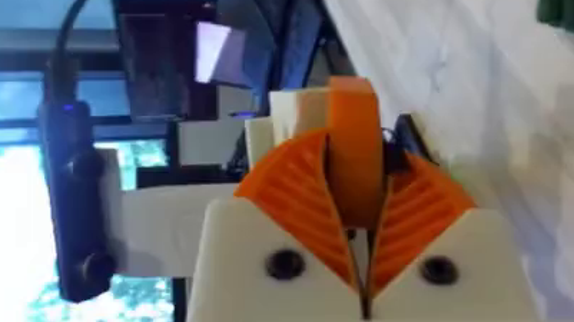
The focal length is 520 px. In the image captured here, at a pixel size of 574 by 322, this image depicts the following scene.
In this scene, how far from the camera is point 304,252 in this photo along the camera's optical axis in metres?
0.146

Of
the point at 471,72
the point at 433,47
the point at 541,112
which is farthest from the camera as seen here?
the point at 433,47

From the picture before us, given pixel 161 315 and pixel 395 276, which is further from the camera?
pixel 161 315

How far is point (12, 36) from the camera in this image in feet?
10.453

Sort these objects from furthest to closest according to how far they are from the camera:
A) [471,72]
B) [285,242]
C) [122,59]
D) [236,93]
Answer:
[236,93]
[122,59]
[471,72]
[285,242]

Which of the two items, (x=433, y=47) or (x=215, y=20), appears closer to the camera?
(x=433, y=47)

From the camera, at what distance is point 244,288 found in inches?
5.38

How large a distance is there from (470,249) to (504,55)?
280 millimetres

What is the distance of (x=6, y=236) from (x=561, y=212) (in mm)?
3345

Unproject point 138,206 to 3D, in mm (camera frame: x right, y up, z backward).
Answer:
(-93, -28, -348)

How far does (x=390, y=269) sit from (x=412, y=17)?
0.433 meters

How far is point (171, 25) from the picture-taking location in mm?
1925

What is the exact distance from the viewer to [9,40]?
10.452ft

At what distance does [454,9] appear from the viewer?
1.450 ft

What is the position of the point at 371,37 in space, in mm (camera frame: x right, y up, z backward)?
(107, 156, -646)

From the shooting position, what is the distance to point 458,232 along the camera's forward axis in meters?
0.148

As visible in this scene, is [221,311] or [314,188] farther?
[314,188]

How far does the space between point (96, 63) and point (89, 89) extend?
0.170 m

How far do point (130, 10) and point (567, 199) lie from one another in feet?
5.839

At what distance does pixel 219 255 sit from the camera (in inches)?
5.74

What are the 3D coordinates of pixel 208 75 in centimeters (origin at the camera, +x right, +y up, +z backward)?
(-30.0, 33.4, -206.4)

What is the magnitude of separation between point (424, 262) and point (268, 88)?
1150 millimetres

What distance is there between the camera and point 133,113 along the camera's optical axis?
213.3 centimetres
